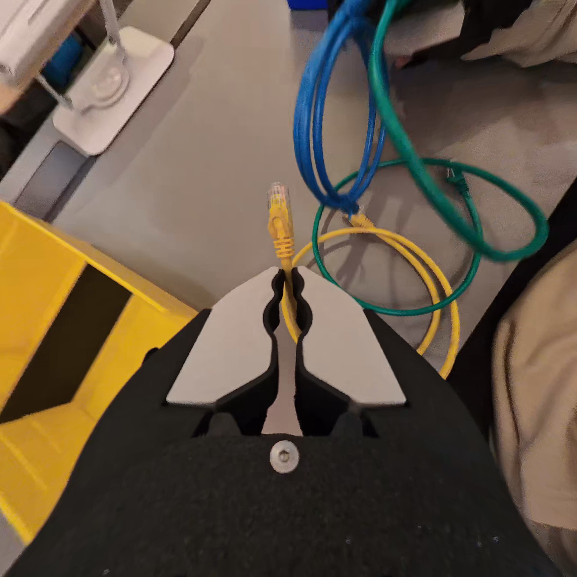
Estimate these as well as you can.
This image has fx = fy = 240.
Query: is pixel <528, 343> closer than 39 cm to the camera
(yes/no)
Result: yes
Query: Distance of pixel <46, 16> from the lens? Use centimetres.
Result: 26.7 cm
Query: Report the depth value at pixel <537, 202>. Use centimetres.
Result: 23.9 cm
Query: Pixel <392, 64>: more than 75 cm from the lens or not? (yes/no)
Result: no
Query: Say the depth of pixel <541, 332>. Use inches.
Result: 9.6 in
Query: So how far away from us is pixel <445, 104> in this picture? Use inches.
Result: 11.0 in
